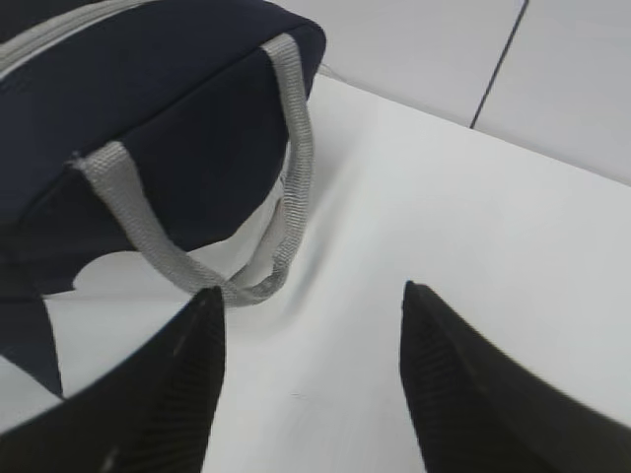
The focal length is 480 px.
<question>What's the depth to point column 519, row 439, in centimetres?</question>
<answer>Approx. 6.2cm</answer>
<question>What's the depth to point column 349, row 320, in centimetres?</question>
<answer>Approx. 36.3cm</answer>
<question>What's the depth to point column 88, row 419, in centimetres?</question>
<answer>Approx. 6.7cm</answer>
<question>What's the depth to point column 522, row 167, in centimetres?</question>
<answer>Approx. 49.4cm</answer>
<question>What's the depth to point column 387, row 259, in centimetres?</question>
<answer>Approx. 40.3cm</answer>
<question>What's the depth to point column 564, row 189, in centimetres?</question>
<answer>Approx. 47.9cm</answer>
